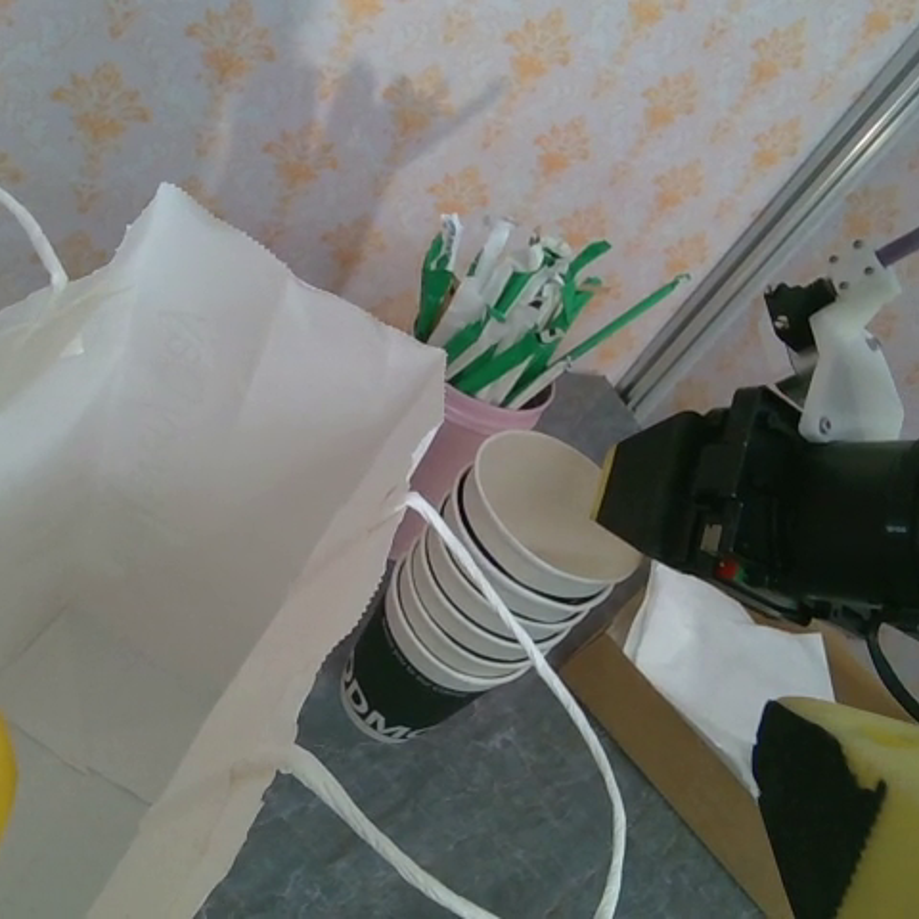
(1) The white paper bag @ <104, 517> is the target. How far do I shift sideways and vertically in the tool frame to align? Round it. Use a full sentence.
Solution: The sideways and vertical offset from the gripper's axis to the white paper bag @ <104, 517> is 0.13 meters to the left and 0.11 meters down.
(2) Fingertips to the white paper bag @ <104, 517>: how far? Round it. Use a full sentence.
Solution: The straight-line distance between the gripper tips and the white paper bag @ <104, 517> is 0.30 meters.
